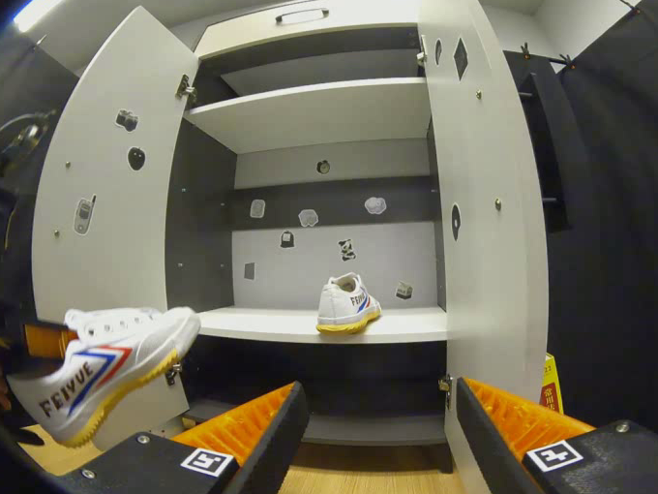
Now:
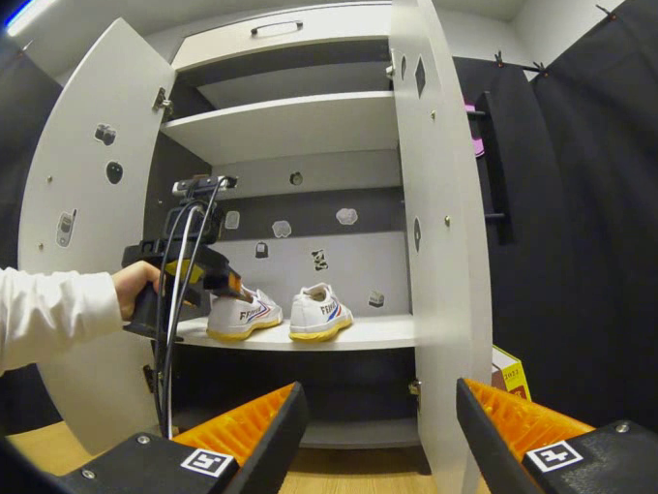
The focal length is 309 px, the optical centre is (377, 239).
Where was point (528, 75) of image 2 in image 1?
[555, 67]
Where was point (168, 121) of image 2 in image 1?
[192, 108]
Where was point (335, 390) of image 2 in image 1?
[363, 385]
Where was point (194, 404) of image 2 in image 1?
[214, 396]
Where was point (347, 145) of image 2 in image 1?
[377, 134]
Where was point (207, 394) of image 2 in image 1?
[236, 386]
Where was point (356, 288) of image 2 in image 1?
[384, 279]
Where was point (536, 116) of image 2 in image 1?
[565, 108]
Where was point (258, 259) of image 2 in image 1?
[284, 248]
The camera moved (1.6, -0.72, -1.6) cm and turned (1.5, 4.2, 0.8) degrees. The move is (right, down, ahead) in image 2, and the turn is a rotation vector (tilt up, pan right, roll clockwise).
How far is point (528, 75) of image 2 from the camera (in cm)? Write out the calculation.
Match in image 1: (555, 67)
Lens distortion: too large to triangulate
Depth by eye ≈ 103.4 cm
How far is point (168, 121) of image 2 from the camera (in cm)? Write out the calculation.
Match in image 1: (192, 108)
Lens distortion: too large to triangulate
Depth by eye ≈ 50.5 cm
